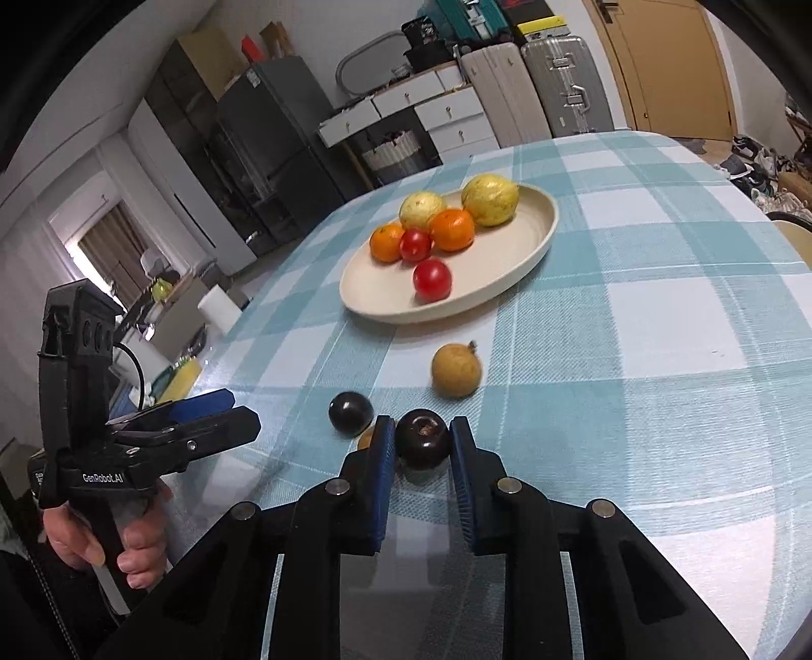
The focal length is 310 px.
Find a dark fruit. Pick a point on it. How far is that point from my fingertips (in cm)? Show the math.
Where the fingertips would meet: pixel (423, 437), depth ≈ 12.9 cm
Dark fruit: pixel (423, 439), depth ≈ 11.3 cm
Ahead = object depth − fingertip depth = 11.3 − 12.9 = -1.6 cm
Right of the fingertips ≈ 0.0 cm
Down from the fingertips ≈ -0.3 cm
Straight-line distance = √(ahead² + right² + down²) = √((-1.6)² + 0.0² + (-0.3)²) = 1.6 cm
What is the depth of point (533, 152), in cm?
39.0
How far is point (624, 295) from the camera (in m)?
0.157
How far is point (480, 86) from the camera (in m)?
1.104
